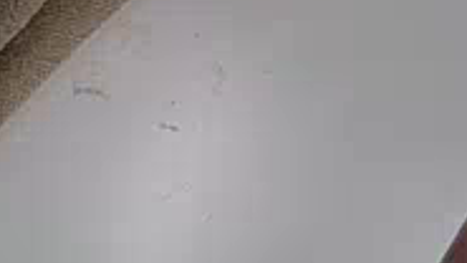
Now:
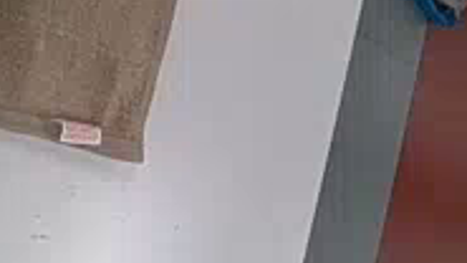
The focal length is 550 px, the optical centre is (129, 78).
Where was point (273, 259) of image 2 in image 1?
[433, 209]
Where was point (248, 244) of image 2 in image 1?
[409, 185]
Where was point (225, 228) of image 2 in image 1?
[388, 162]
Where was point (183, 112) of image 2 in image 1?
[378, 6]
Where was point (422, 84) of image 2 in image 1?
out of view
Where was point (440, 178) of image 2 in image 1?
out of view
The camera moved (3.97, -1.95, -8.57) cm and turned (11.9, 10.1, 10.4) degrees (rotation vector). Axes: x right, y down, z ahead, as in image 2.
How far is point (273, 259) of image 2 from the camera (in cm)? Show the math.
In image 1: (433, 209)
Lens distortion: small
With the camera's turn undone = (433, 209) rotated by (-11.9, -10.1, -10.4) degrees = (359, 272)
Shift in x = 359 − 273 = 86 px
Pixels from centre = 359 − 129 = 230 px
Depth = (focal length × move right − pixels from centre × move ahead) ÷ shift = (550 × 3.97 − 230 × (-8.57)) ÷ 86 = (2183.5 − (-1971.1)) ÷ 86 = 4154.6 ÷ 86 = 48.3 cm
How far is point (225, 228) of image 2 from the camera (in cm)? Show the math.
In image 1: (388, 162)
Lens distortion: small
With the camera's turn undone = (388, 162) rotated by (-11.9, -10.1, -10.4) degrees = (307, 234)
Shift in x = 307 − 225 = 82 px
Pixels from centre = 307 − 129 = 178 px
Depth = (focal length × move right − pixels from centre × move ahead) ÷ shift = (550 × 3.97 − 178 × (-8.57)) ÷ 82 = (2183.5 − (-1525.46)) ÷ 82 = 3708.96 ÷ 82 = 45.2 cm
